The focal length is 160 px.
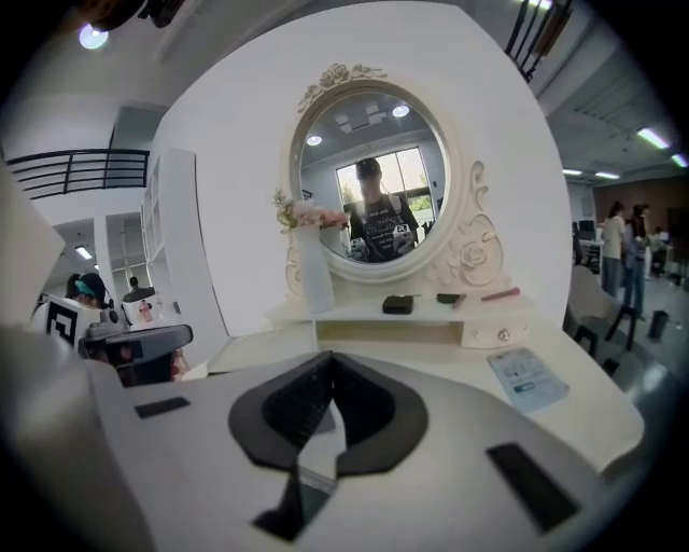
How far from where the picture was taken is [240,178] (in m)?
0.590

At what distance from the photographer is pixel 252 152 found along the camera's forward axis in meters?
0.529

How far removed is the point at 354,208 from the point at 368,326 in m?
0.355

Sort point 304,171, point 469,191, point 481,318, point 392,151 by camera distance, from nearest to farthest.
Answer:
point 481,318
point 469,191
point 392,151
point 304,171

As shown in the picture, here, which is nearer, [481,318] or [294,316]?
[481,318]

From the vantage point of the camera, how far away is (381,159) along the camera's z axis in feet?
1.302

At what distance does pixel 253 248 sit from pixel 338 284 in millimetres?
412

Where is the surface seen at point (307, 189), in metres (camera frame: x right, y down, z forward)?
(-0.101, -0.284, 0.496)

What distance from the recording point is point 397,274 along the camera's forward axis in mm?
417

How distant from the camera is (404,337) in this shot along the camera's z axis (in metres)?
0.389

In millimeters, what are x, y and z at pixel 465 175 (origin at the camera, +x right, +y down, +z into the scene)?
(301, -237, 290)

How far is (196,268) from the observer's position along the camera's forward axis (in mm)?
808

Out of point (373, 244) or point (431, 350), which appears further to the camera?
point (373, 244)

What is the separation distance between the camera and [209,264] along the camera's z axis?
0.867 metres

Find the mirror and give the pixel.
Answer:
(373, 178)

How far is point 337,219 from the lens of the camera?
45.3cm

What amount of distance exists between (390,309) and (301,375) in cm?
30.3

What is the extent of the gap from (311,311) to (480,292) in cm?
44.8
